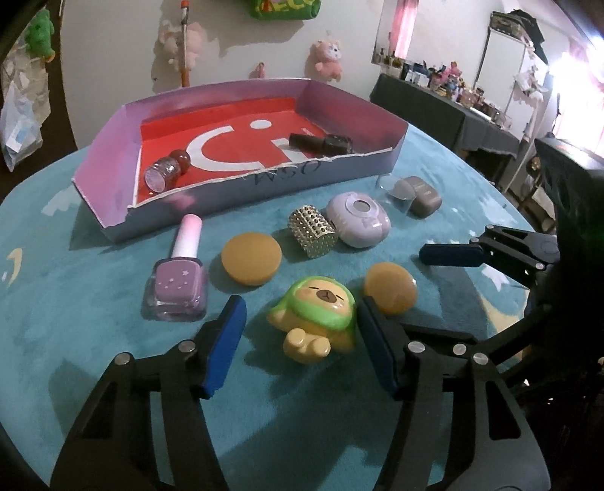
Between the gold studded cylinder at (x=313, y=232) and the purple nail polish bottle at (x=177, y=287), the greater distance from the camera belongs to the gold studded cylinder.
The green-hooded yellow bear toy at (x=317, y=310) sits 104 millimetres from the camera.
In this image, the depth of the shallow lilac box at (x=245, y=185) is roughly 171 millimetres.
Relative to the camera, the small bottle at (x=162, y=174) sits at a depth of 178 millimetres.
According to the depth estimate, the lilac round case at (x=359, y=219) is 167 millimetres from the camera.
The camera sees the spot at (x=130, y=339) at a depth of 107 millimetres.
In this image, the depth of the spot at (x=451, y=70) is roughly 1154 millimetres.
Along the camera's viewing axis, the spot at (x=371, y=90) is 1259 millimetres out.
